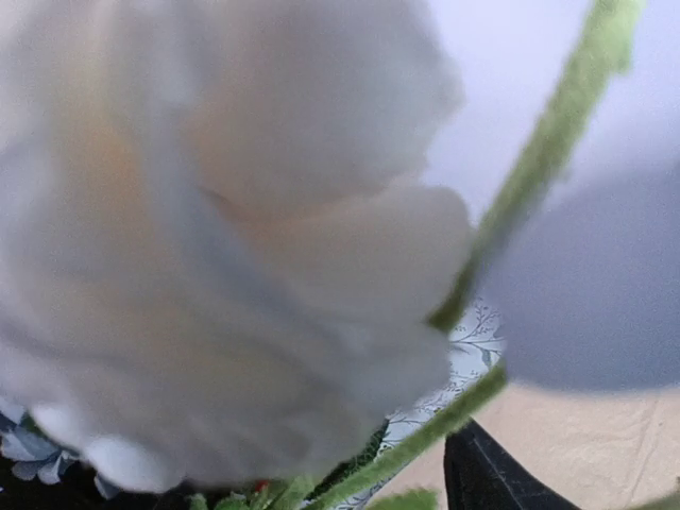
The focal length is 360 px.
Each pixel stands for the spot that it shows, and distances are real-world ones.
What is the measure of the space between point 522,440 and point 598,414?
0.405 ft

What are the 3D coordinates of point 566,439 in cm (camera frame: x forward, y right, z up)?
(36.2, 29.9, -24.6)

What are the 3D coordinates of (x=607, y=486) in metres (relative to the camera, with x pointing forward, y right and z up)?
(0.292, 0.332, -0.290)

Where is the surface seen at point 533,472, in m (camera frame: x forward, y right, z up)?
(0.341, 0.241, -0.272)

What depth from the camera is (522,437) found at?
1.260 feet

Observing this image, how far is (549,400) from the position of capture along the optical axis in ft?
1.362

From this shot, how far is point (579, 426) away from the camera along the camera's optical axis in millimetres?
370

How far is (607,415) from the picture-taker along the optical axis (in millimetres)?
366

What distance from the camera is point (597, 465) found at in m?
0.319

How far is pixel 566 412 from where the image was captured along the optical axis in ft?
1.287

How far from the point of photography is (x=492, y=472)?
0.067 metres

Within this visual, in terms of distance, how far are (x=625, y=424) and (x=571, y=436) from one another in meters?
0.089

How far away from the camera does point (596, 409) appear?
14.95 inches

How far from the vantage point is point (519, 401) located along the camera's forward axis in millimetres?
427
